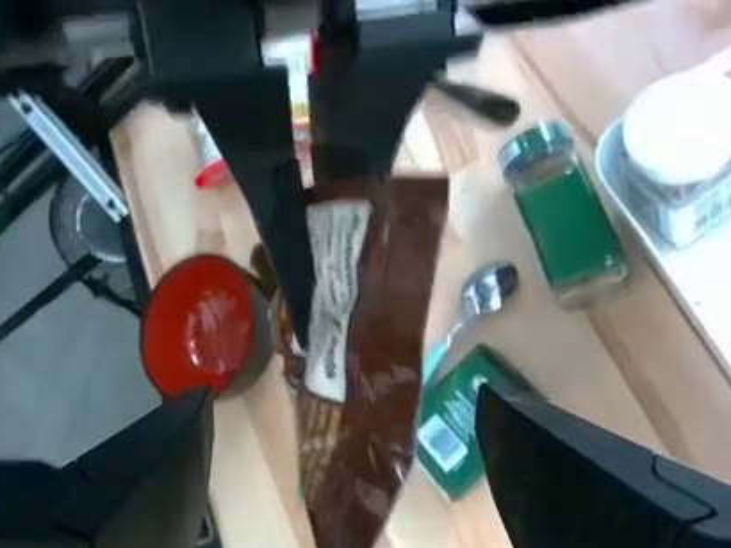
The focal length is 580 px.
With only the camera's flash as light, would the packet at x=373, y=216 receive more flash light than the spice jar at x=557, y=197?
Yes
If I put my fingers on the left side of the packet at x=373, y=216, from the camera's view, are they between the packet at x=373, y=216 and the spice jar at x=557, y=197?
No
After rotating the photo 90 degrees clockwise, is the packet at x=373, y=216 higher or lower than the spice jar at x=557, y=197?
Higher
